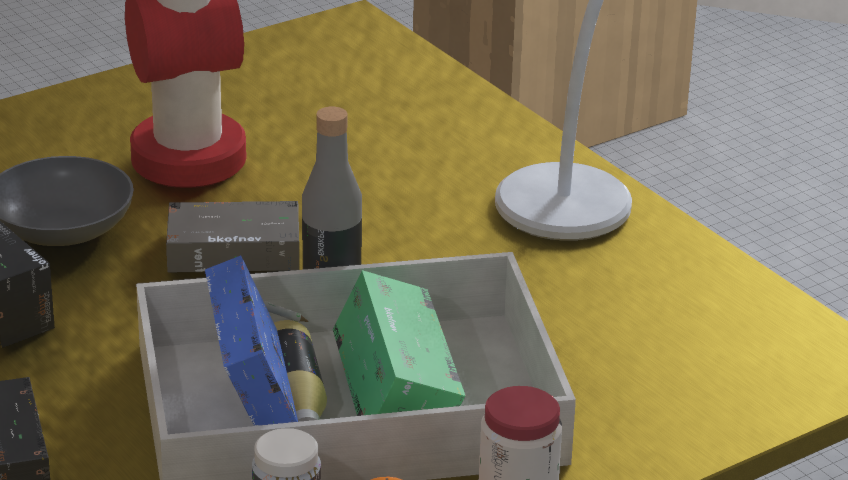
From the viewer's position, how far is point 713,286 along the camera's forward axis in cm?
236.9

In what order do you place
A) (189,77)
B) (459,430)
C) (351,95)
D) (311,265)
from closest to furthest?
(459,430), (311,265), (189,77), (351,95)

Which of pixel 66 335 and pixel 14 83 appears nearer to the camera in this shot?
pixel 66 335

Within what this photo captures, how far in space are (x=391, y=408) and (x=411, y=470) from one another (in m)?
0.061

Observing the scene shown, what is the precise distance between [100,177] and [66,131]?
168 millimetres

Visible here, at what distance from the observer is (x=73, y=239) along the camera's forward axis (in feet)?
7.778

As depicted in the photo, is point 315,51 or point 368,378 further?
point 315,51

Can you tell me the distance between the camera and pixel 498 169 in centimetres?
257.2

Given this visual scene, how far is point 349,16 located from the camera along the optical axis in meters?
2.904

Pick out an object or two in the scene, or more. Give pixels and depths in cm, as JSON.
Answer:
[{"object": "bottle", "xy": [331, 199], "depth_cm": 221.2}, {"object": "bowl", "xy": [63, 199], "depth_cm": 248.0}]

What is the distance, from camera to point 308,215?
7.313ft

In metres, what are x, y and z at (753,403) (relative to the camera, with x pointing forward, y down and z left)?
(2.189, 0.159, -0.321)

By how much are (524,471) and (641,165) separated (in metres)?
2.282

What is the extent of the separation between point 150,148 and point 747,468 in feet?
2.631

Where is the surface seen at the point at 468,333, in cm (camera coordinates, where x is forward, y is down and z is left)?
(227.8, 9.5, -4.5)

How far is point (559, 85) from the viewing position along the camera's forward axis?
4.103 meters

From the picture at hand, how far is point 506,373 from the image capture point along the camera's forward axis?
7.279 ft

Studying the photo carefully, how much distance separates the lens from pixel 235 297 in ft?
6.806
